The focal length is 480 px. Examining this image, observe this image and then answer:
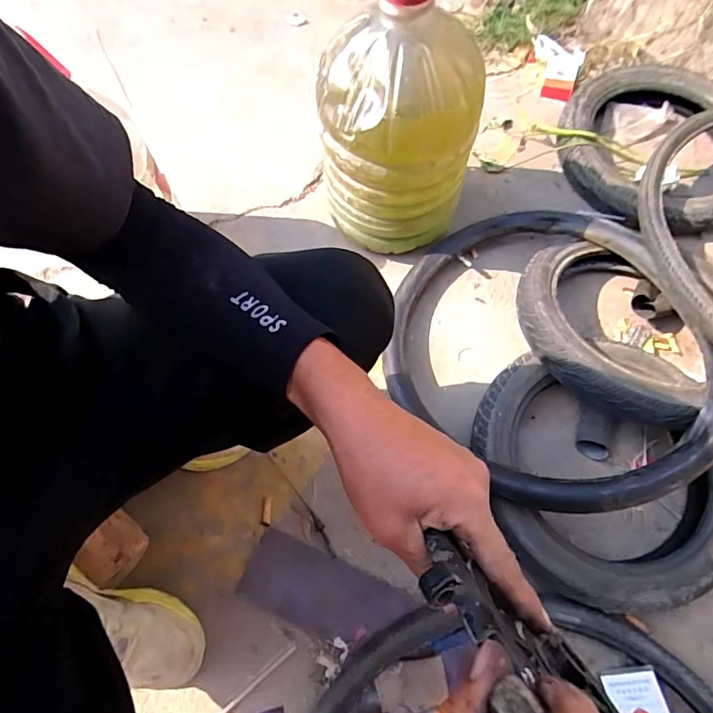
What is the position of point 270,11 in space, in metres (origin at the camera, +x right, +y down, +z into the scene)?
(-0.190, -0.765, 1.027)

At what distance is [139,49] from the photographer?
1030mm

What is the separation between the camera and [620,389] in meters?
0.596

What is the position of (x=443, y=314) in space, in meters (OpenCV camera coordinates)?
(0.145, -0.072, 0.787)

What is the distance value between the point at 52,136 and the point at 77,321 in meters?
0.206

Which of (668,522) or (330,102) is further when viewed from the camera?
(668,522)

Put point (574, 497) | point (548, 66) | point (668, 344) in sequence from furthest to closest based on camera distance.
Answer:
point (548, 66), point (668, 344), point (574, 497)

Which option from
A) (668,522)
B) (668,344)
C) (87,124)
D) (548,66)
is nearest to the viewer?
(87,124)

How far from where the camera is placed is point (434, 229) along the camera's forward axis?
769 mm

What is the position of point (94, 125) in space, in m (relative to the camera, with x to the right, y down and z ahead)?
(-0.157, -0.140, 0.282)

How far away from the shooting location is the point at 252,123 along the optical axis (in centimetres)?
102.9

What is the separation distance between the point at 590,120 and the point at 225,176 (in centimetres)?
75.5

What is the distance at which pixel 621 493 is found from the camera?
0.548 m

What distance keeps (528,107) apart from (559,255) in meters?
0.404

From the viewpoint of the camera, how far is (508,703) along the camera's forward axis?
173 mm

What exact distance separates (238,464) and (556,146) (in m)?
0.792

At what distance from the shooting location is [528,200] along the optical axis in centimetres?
87.4

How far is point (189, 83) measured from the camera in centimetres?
103.8

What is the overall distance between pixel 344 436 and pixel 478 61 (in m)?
0.517

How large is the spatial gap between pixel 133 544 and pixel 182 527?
0.071 m

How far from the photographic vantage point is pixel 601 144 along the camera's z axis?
2.778ft

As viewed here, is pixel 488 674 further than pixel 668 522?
No
